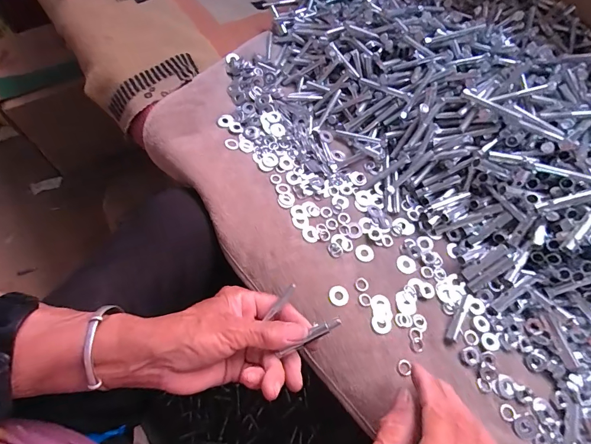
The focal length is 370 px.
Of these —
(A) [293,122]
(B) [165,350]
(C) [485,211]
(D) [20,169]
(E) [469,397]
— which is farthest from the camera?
(D) [20,169]

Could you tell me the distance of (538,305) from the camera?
349mm

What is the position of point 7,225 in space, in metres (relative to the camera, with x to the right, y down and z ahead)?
(-0.691, 0.008, 0.828)

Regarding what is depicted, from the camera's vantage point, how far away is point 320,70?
17.47 inches

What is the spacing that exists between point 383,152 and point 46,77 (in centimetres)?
67.7

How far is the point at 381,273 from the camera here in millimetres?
356

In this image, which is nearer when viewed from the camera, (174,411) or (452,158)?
(452,158)

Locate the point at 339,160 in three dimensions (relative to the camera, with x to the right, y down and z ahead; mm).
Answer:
(47, -69, 404)

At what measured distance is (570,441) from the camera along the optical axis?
30.9cm

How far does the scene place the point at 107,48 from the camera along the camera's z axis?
449mm

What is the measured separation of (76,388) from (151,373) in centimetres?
6.1

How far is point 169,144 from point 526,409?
0.402 meters

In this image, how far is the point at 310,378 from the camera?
0.725 meters

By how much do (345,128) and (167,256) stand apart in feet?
0.774

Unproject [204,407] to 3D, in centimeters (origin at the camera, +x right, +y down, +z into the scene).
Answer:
(-17.1, 34.2, 69.0)

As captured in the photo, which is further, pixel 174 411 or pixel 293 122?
pixel 174 411

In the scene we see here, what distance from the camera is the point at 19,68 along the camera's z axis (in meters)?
0.663

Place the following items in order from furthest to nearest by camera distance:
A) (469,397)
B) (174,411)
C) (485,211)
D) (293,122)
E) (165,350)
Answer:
(174,411) → (293,122) → (485,211) → (469,397) → (165,350)

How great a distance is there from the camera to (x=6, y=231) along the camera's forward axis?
32.47 inches

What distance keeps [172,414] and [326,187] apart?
0.544 metres

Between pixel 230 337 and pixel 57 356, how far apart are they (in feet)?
0.402

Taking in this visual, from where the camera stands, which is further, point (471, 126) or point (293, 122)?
point (293, 122)

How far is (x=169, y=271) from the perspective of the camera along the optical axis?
34.7 centimetres
